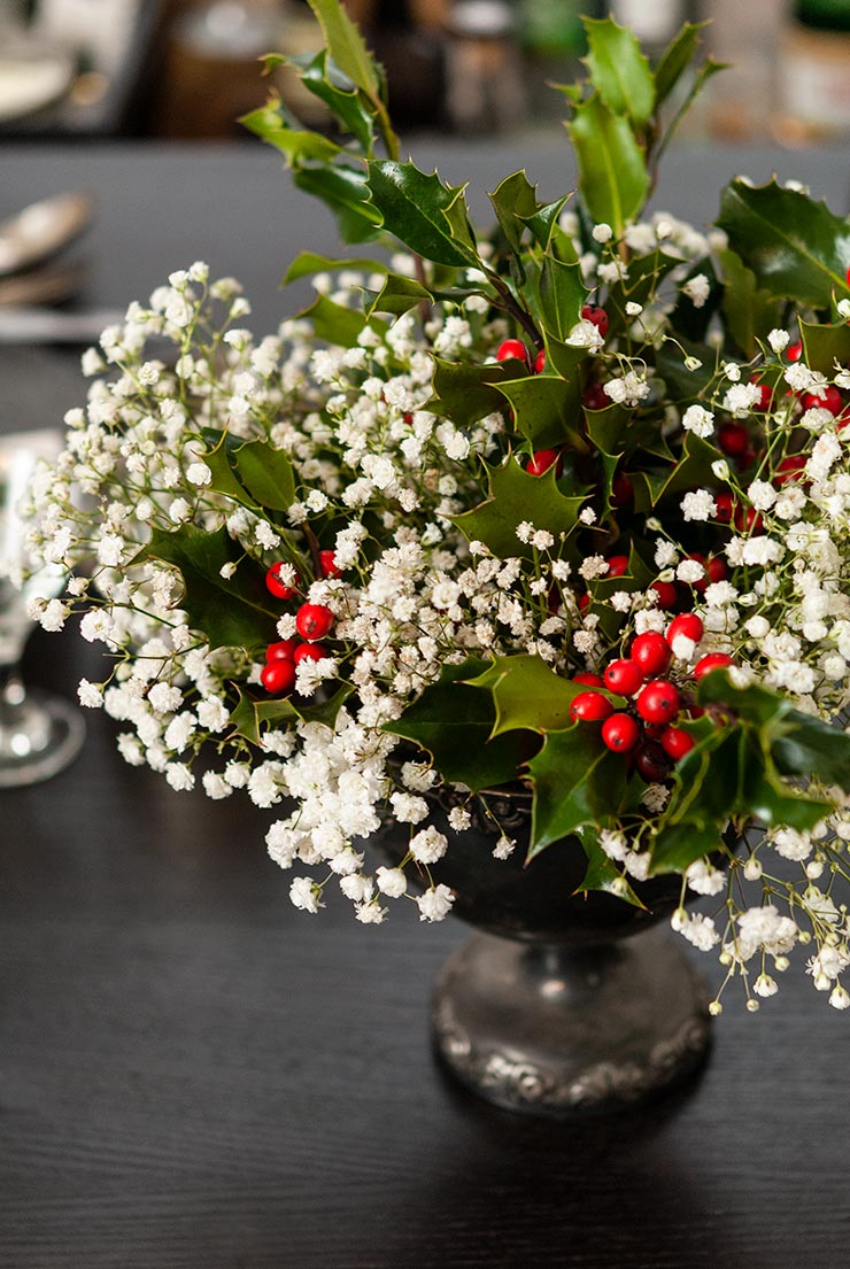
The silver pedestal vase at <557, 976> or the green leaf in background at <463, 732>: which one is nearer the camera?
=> The green leaf in background is nearer.
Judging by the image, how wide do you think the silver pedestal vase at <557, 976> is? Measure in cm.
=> I'd estimate 12.4 cm.
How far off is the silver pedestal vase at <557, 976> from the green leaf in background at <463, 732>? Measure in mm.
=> Best guess: 180 mm.
